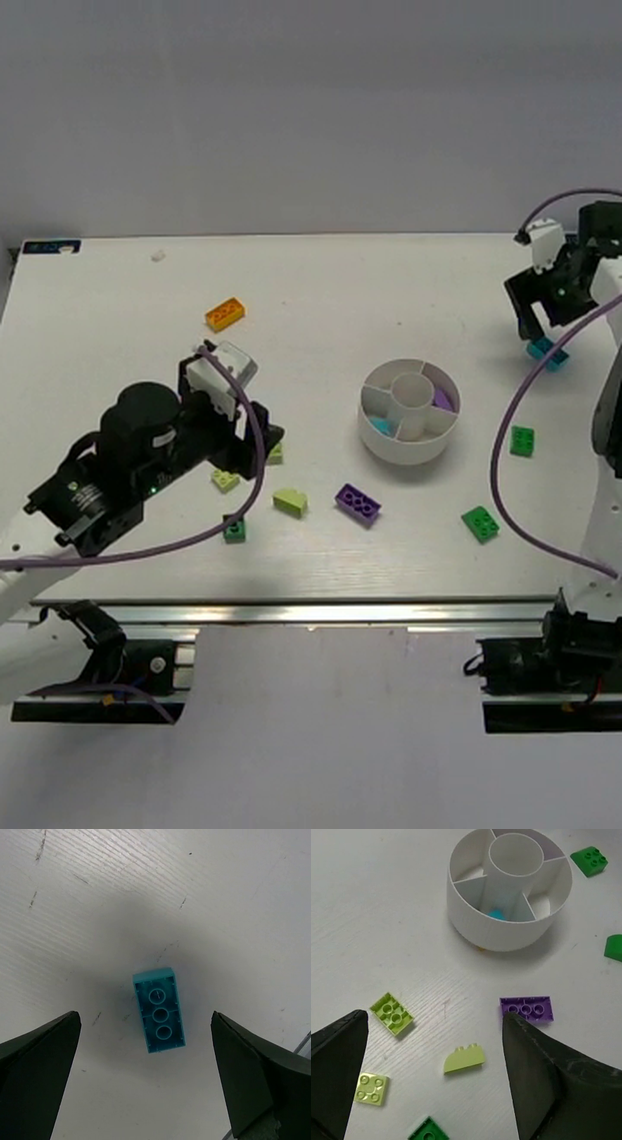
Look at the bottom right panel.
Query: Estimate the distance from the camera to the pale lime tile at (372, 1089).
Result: 33.5 cm
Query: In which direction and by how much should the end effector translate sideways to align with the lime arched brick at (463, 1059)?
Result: 2.6 cm to the right
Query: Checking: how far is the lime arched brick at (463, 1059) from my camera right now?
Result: 33.7 cm
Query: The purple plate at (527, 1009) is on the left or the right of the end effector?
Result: Right
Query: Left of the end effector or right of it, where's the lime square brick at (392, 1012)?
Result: Left
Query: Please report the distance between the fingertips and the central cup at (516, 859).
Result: 29.6 cm
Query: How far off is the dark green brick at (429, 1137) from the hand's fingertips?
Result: 22.8 cm
